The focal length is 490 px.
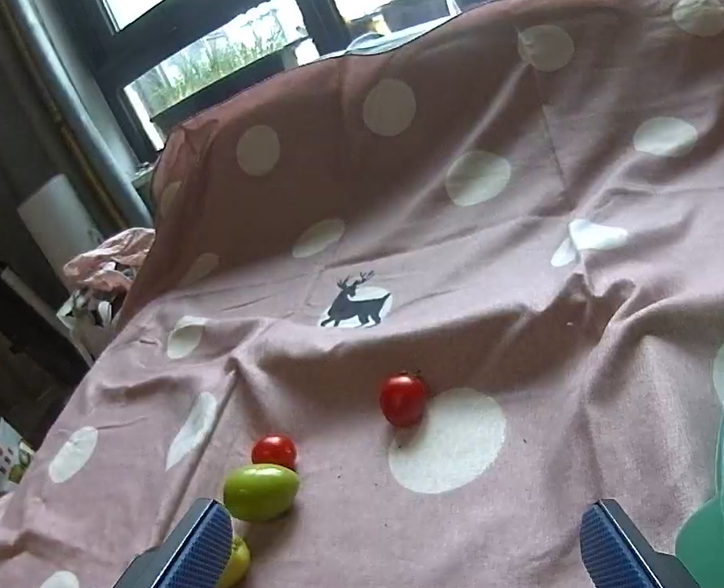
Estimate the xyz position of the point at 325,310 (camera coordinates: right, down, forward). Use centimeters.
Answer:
(-3.2, 1.5, 42.5)

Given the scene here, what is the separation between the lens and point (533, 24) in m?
0.484

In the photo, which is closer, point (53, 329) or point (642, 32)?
point (642, 32)

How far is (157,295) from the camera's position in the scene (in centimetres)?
65.5

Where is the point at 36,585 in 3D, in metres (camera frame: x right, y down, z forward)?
(-0.270, 0.214, 0.273)

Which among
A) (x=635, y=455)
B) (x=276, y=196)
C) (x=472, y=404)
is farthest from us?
(x=276, y=196)

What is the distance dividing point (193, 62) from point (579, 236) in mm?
1275

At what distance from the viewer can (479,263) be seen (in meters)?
0.383

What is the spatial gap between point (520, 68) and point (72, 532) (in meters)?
0.622

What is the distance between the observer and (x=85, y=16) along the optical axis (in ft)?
3.545

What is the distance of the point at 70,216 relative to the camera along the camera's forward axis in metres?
1.041

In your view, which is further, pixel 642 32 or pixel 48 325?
pixel 48 325

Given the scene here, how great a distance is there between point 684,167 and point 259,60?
113.9 cm

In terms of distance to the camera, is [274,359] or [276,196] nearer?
[274,359]

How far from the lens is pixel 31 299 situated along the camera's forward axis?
3.855 feet

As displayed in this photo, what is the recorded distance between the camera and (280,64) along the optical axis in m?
1.205

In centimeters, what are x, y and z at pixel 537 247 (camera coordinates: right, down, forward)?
(13.7, -3.9, 36.9)

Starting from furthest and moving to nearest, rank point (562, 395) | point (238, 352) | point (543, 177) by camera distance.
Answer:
point (543, 177)
point (238, 352)
point (562, 395)

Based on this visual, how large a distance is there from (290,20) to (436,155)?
2.881 feet

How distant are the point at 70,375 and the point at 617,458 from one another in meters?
1.467

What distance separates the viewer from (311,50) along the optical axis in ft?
3.876

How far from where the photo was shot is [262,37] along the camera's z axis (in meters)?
1.173

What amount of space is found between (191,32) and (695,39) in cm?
117.5
